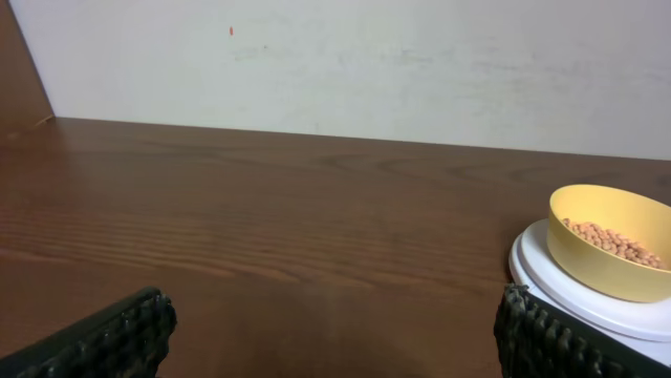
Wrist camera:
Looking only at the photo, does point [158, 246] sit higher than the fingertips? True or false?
True.
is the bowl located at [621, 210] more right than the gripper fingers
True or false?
True.
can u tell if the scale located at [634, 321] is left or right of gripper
Right.
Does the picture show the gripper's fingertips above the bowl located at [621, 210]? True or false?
False.
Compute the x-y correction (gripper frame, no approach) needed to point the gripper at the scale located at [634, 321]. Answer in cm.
Right: 22.4 cm / down: 12.8 cm.
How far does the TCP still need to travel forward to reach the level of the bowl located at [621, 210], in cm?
21.0 cm.
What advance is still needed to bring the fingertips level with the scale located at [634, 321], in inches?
4.5 in.
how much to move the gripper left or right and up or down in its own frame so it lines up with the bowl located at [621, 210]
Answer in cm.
Right: 27.0 cm / down: 8.7 cm.
